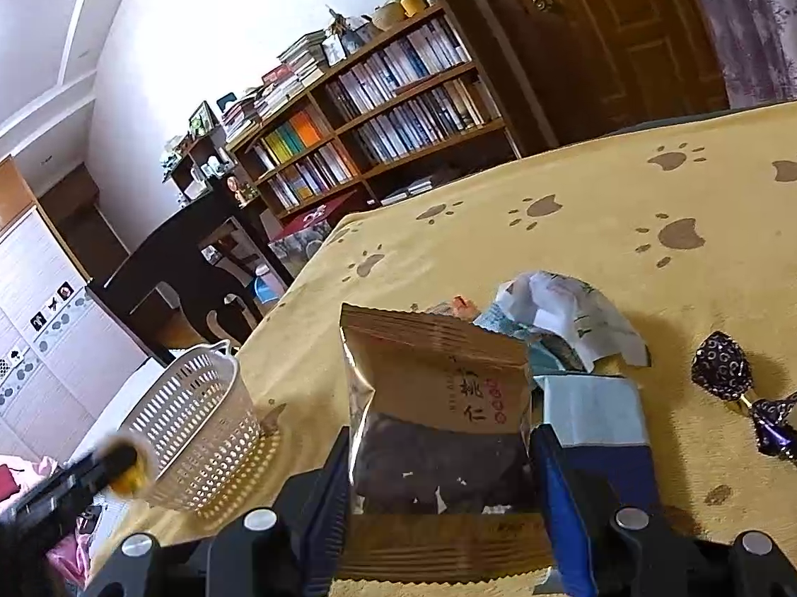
Input: Imagine someone sliding the yellow cloth @ [766, 227] over to the basket @ [216, 446]. Right or left, in the image?
Output: left
Input: Is the measured width of the brown packet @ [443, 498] above 1 inch?
Output: yes
Input: To reach where the brown packet sits, must the yellow cloth @ [766, 227] move closer to the camera or farther from the camera?
Output: closer
Input: Relative to where the basket @ [216, 446] is in the frame, is the yellow cloth @ [766, 227] up or down?
Output: up
Input: Which side of the image would the brown packet move toward on its way to the yellow cloth @ [766, 227], the left or the right?
Output: right
Input: For moving the yellow cloth @ [766, 227] to the brown packet, state the direction in the image: up or down.
Output: down
Input: in terms of distance from the camera, is the basket @ [216, 446] farther or closer than the brown packet?
Output: farther
